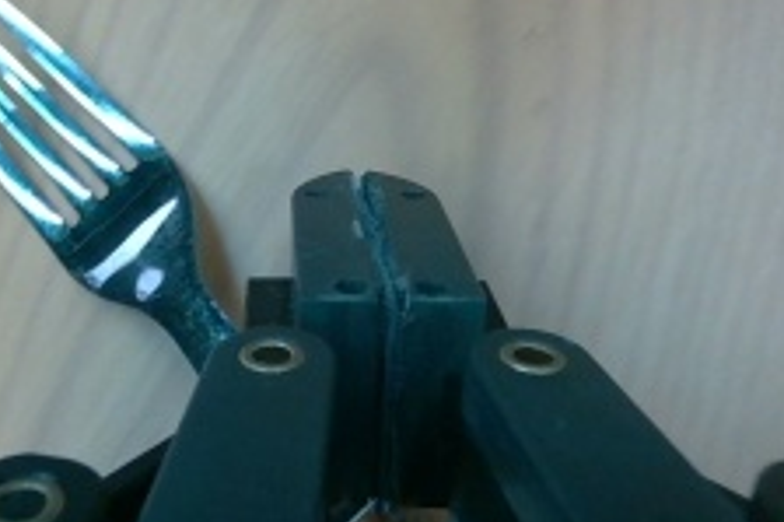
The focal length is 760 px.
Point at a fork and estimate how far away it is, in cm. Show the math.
Position in the image: (110, 215)
Edges: (26, 214), (136, 123)
Span in the image = √((136 − 26)² + (214 − 123)²) = 143 px
Real span ≈ 2.4 cm
Distance = focal length × real span / span in the image = 760 × 2.4 / 143 = 12.8 cm
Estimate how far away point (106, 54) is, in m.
0.13
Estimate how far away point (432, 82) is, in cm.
11.7
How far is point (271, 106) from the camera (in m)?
0.12
